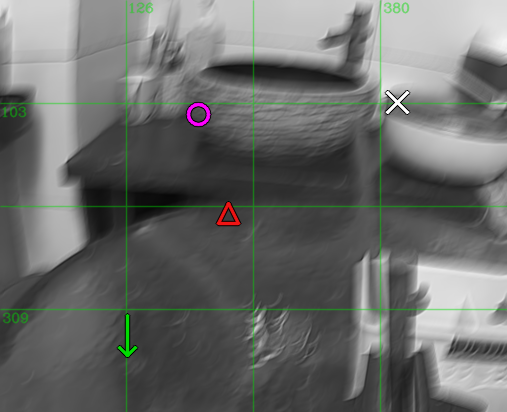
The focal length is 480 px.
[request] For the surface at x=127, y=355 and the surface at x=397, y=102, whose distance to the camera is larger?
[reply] the surface at x=397, y=102
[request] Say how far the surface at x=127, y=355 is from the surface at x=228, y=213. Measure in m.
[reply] 0.309 metres
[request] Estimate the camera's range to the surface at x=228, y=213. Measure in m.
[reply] 0.697 metres
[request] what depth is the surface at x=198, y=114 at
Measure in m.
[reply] 0.915 metres
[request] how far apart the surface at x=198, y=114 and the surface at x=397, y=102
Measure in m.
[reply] 0.383 metres
